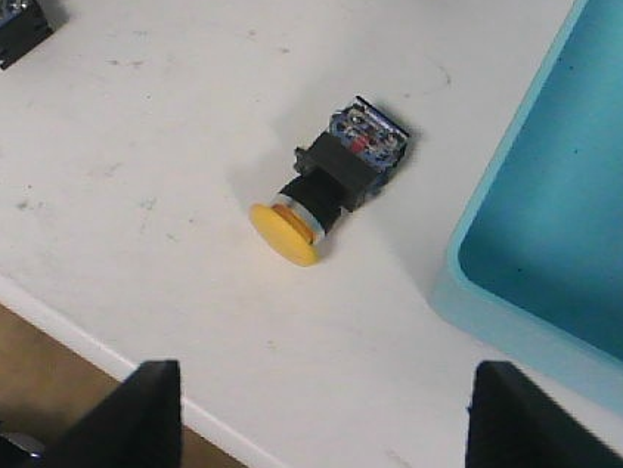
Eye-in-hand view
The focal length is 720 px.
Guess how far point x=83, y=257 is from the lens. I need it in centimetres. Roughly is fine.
35
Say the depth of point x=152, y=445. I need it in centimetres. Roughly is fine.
10
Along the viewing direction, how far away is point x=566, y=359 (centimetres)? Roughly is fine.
27
